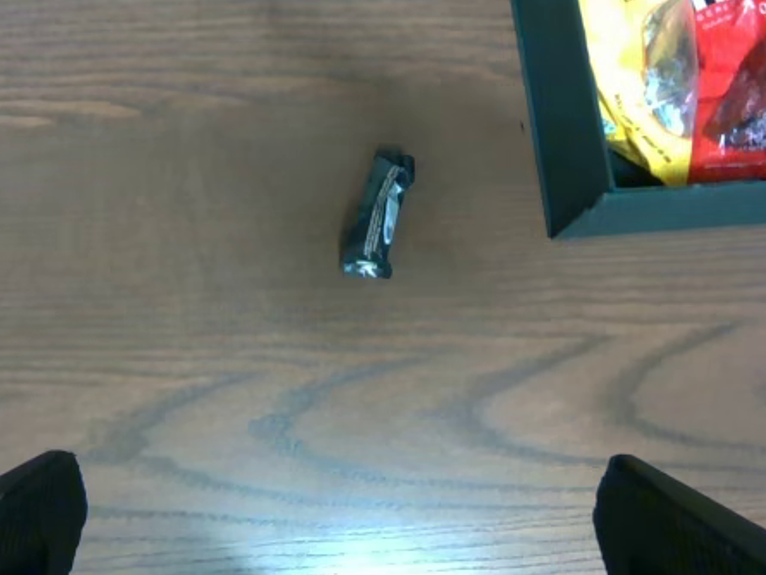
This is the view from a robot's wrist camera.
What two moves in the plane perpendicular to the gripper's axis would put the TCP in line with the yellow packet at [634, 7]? right 0.169 metres; up 0.076 metres
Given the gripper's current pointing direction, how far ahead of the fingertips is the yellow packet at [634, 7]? 0.280 metres
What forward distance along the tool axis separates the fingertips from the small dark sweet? 0.239 metres
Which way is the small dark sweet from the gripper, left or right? right
